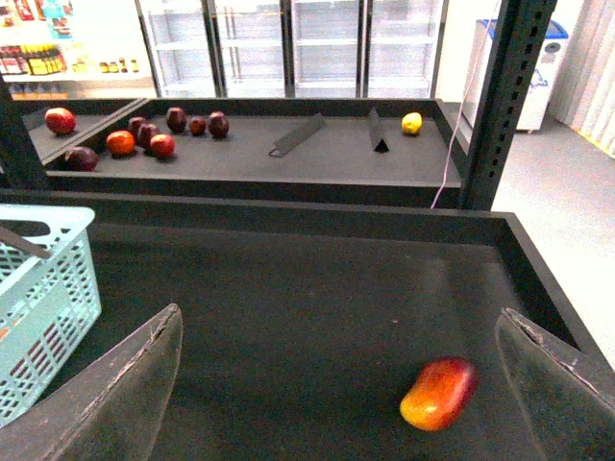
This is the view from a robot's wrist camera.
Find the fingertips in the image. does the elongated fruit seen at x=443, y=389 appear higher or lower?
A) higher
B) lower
B

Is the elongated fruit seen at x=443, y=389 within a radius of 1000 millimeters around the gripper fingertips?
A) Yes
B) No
A

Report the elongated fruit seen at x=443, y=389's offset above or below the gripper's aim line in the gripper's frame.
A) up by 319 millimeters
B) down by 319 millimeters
B

